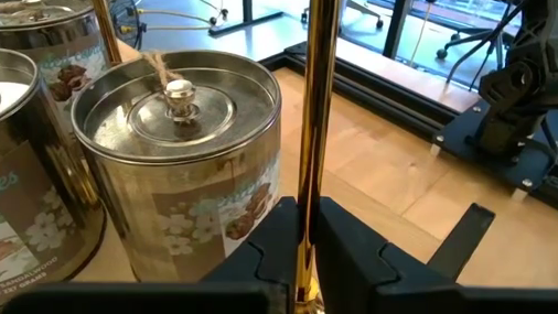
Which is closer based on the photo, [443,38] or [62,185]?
[62,185]

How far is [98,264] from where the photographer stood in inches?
6.96

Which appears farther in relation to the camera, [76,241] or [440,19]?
[440,19]

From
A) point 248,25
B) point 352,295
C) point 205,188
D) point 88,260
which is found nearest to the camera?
point 352,295

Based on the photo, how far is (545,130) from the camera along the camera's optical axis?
0.463m

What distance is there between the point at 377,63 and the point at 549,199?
367mm

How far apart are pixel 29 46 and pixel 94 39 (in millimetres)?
34

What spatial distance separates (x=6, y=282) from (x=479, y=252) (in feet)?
1.277

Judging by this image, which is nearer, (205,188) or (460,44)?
(205,188)

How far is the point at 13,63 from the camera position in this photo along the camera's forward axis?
0.149 metres

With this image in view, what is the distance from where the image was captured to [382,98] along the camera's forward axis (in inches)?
22.32

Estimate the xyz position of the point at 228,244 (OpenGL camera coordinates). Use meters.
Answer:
(-0.020, -0.034, -0.138)

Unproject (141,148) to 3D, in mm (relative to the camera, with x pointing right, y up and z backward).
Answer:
(-44, 3, -114)

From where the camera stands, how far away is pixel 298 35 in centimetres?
294.2

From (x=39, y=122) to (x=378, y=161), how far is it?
40.1 centimetres

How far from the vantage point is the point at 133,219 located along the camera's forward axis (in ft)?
0.407

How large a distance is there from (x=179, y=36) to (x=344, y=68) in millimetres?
2562

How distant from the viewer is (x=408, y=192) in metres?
0.428

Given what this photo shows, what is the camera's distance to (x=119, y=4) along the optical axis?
2.980 metres

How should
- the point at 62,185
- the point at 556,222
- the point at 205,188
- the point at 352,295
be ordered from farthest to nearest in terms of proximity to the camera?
1. the point at 556,222
2. the point at 62,185
3. the point at 205,188
4. the point at 352,295

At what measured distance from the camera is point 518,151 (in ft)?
1.446

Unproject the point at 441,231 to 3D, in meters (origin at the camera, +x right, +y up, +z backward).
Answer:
(0.174, -0.080, -0.386)

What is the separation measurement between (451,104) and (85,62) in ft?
1.743
